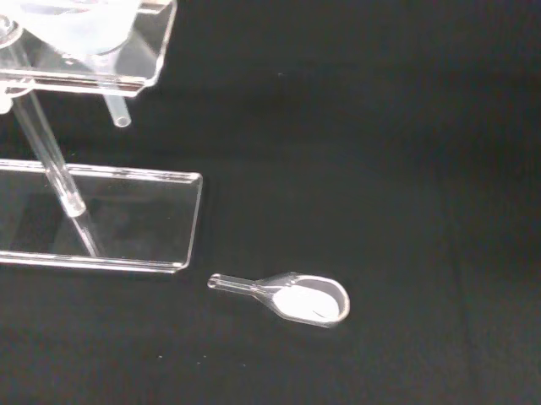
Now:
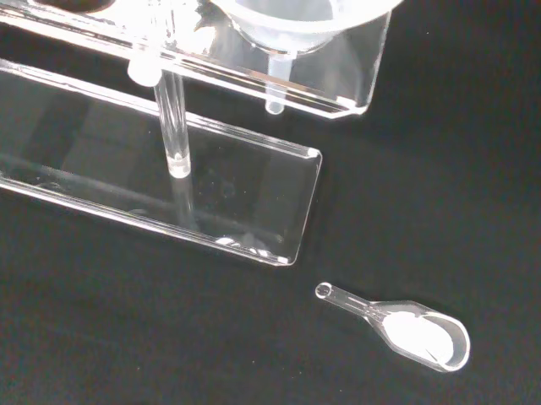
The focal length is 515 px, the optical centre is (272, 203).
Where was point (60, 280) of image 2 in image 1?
out of view
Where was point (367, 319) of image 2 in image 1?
[256, 297]
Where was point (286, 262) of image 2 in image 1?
[180, 266]
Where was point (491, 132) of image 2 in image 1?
[343, 134]
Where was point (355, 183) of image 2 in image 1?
[234, 193]
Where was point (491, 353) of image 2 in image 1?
[372, 304]
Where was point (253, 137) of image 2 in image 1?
[138, 174]
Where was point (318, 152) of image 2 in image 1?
[198, 175]
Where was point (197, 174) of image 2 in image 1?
[92, 212]
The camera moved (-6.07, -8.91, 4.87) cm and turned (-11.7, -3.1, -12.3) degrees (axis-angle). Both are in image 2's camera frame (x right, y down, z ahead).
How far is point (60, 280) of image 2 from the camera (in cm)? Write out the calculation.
Same point in image 1: out of view, so can't triangulate
Depth by eye ≈ 34.3 cm
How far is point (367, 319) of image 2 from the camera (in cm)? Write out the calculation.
Same point in image 1: (256, 297)
Lens distortion: small
With the camera's turn undone = (256, 297) rotated by (11.7, 3.1, 12.3) degrees = (276, 189)
Shift in y = 189 - 319 = -130 px
Pixels from centre = 189 - 203 = -14 px
Depth = (focal length × move down - pixels from centre × move ahead) / shift = (515 × (-8.91) - (-14) × 4.87) / (-130) = (-4588.65 - (-68.18)) / (-130) = -4520.47 / (-130) = 34.8 cm
